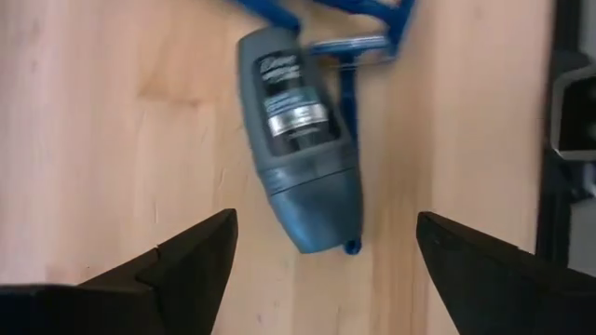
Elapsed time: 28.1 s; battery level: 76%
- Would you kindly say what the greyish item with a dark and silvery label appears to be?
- It appears to be a small tube or bottle, though the blur makes its exact contents unclear.
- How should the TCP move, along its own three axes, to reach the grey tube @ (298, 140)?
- The end effector reaches the grey tube @ (298, 140) with its fingertips after moving 1.1 cm to the left, 2.2 cm up and 3.5 cm forward.
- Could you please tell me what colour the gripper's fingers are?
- The gripper's fingers are black.
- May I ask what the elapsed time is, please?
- 28.1 s
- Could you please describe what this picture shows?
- A blurry view from above shows a grey tube-like container with a dark label lying on a light wood-look surface beside some blue items, with two black gripper fingers at the bottom.
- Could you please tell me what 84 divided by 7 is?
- It is 12.
